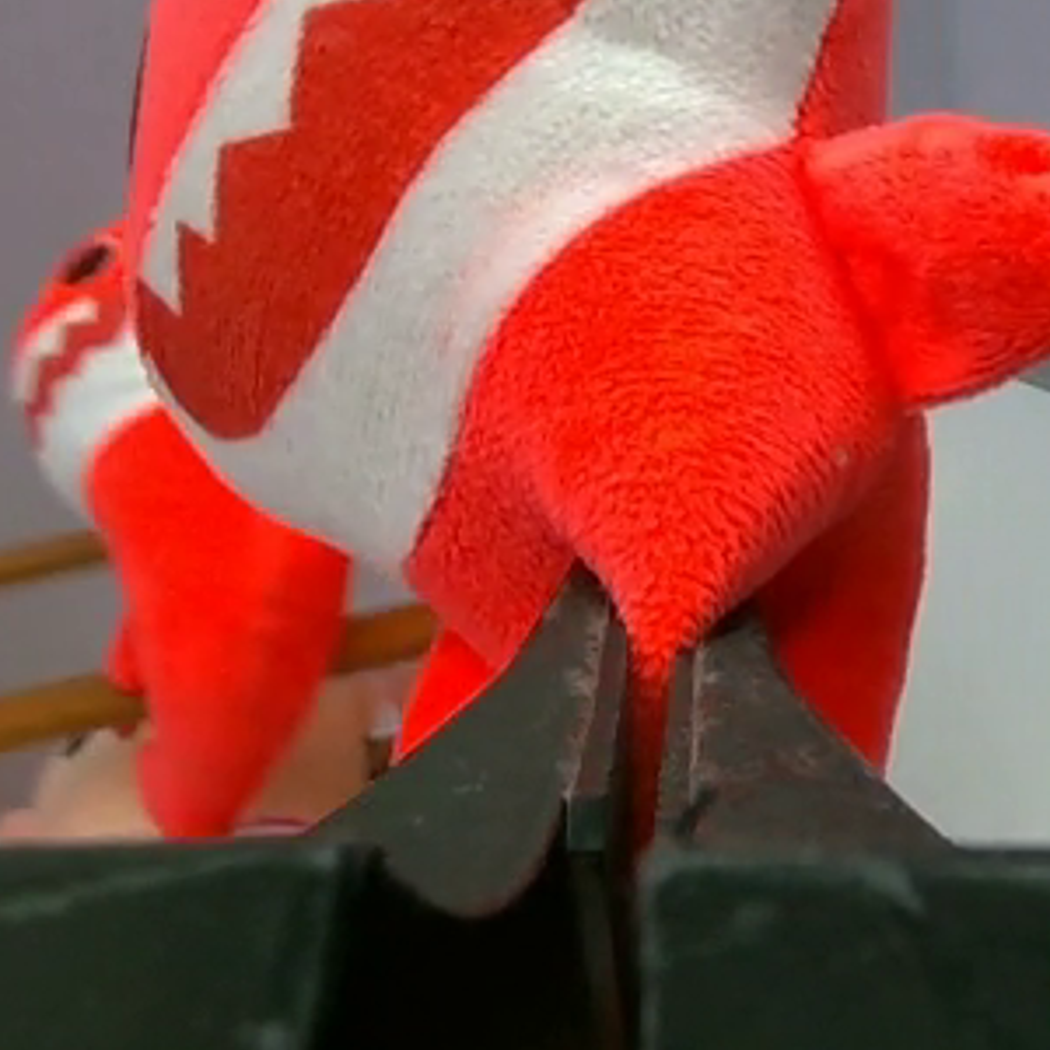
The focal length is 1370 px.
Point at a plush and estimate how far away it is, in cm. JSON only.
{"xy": [544, 250], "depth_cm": 13.7}
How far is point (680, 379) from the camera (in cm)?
12.8
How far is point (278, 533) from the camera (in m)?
0.379
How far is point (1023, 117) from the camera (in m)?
0.945
